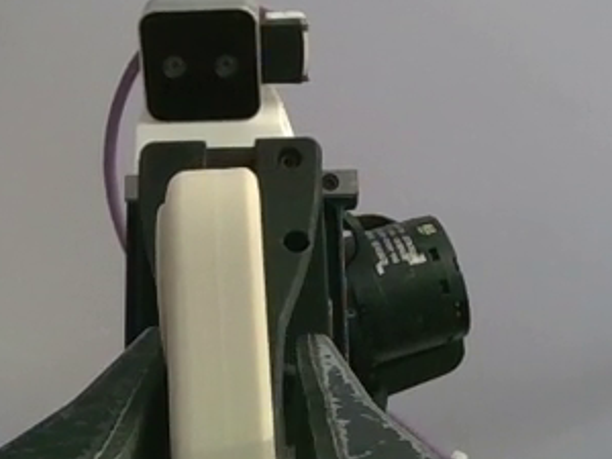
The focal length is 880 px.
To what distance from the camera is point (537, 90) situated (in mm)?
756

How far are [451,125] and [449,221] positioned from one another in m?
0.084

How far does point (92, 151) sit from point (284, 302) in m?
0.555

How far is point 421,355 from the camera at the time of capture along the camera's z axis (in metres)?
0.367

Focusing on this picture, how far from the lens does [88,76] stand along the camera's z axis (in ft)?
2.516

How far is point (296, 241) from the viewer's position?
27.5cm

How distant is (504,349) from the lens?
794 millimetres

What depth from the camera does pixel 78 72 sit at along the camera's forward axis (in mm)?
767

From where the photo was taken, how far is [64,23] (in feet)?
2.494

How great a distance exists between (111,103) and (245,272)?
2.051 feet

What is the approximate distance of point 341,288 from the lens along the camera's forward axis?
30.1cm

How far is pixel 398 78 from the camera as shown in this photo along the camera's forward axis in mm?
758

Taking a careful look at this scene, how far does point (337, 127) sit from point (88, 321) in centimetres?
28.8

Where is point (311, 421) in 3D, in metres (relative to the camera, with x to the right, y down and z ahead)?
(0.000, 0.023, 0.105)

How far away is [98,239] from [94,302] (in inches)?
2.33

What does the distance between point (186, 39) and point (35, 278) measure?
548 mm

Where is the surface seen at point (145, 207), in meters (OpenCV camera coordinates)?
(-0.051, -0.007, 0.278)

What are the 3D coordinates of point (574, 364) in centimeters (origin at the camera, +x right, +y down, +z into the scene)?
(24.0, 12.0, 79.5)
